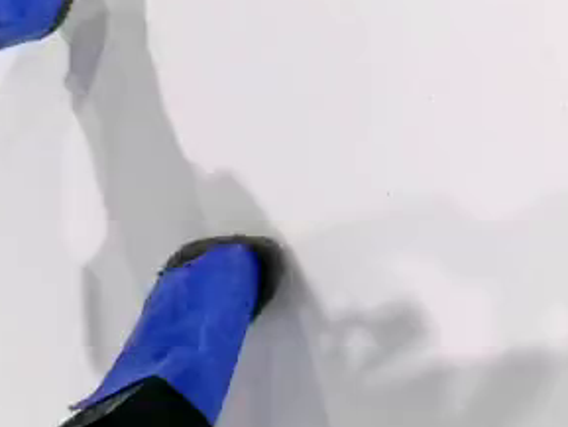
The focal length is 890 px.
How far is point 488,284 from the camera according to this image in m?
0.132

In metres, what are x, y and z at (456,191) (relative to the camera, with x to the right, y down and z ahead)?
(0.026, -0.003, 0.131)

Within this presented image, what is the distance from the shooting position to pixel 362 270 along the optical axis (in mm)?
142

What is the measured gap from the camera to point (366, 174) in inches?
5.41

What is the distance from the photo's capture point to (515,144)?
124mm

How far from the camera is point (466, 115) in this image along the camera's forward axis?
0.127 meters

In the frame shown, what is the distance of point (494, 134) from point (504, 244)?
0.054ft

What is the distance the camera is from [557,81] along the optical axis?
11.9 cm

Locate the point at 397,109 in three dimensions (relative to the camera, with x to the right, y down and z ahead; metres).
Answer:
(0.017, -0.016, 0.132)

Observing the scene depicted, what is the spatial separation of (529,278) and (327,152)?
0.119 ft

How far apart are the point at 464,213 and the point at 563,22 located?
0.031 metres

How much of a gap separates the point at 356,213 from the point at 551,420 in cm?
4.2

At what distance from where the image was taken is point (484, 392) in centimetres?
13.7

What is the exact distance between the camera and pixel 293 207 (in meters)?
0.146

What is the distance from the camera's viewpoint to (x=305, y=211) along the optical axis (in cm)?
14.5

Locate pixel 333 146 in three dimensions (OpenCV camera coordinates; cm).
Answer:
(0.8, -1.1, 13.9)

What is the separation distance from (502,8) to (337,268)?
0.161 feet
